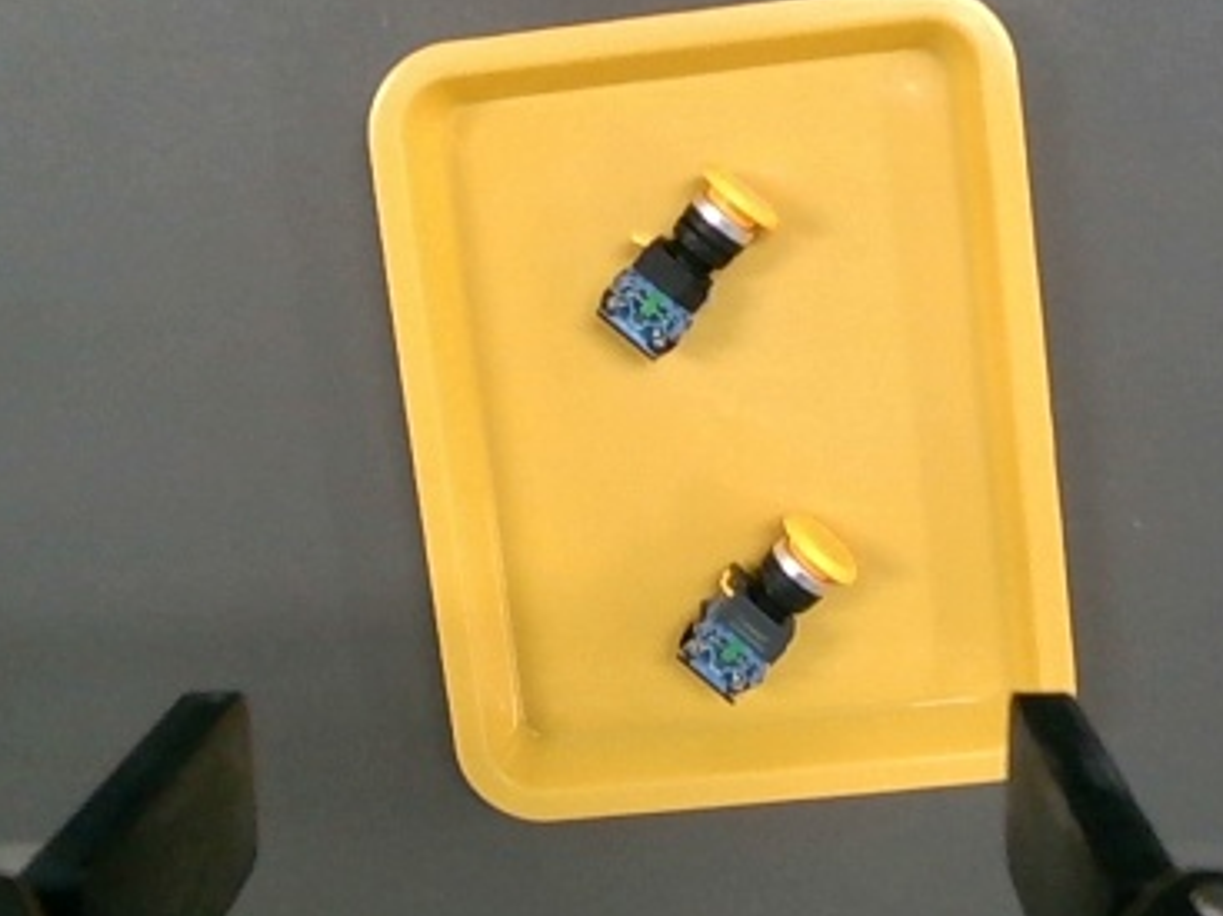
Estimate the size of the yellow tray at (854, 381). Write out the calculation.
Real span ≈ 33.1 cm
Edges: (682, 15), (769, 796)
Span in the image = √((769 - 682)² + (796 - 15)²) = 786 px
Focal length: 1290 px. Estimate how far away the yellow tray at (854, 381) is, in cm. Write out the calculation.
Distance from the camera = focal length × real span / span in the image = 1290 × 33.1 / 786 = 54.3 cm
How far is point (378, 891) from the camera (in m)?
0.594
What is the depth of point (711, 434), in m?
0.562
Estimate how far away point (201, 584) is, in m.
0.585
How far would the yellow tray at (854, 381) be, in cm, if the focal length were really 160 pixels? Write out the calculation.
Distance from the camera = focal length × real span / span in the image = 160 × 33.1 / 786 = 6.7 cm
